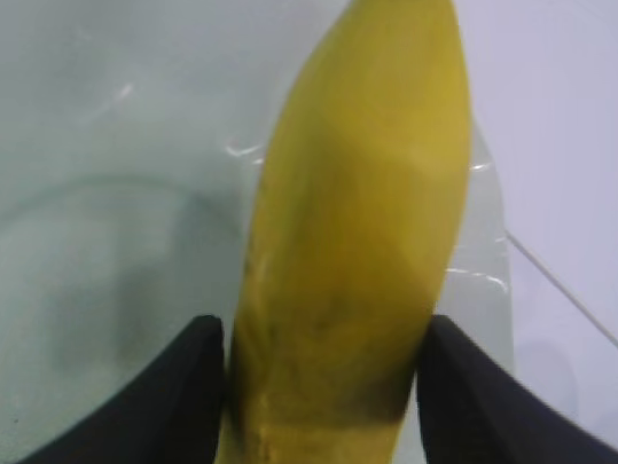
1. How far from the camera would you say the spot at (344, 458) is? No need to be exact. Say it as you would aloud.
One hundred eight millimetres
2. Camera-to-spot at (120, 2) range? No need to be exact. Say it as you would aloud.
One hundred forty-eight millimetres
3. Find the distance between the banana at (351, 238) and the camera. No need to be exact. Say it as you would aloud.
Ninety-two millimetres
